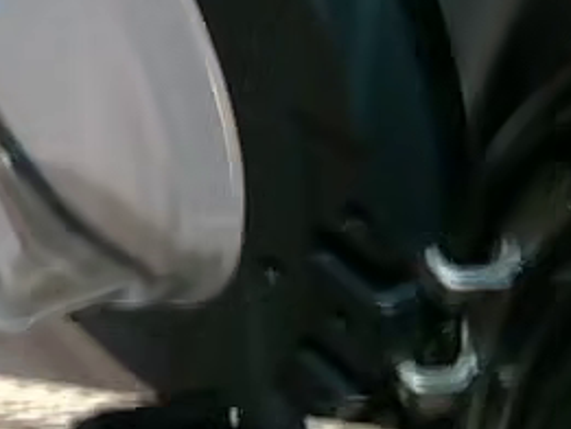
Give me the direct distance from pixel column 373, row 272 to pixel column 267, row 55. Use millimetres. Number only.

81

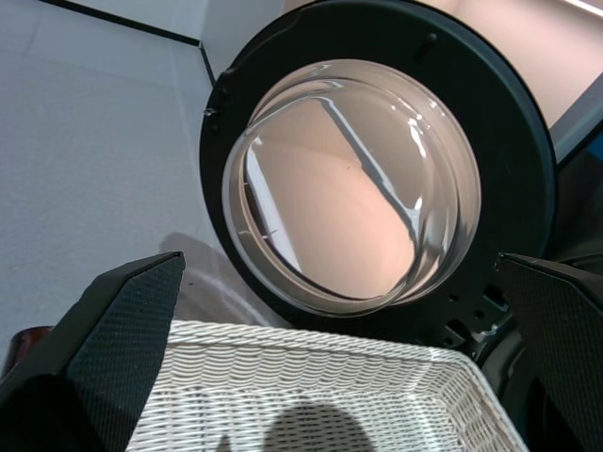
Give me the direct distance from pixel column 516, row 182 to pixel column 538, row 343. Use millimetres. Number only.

284

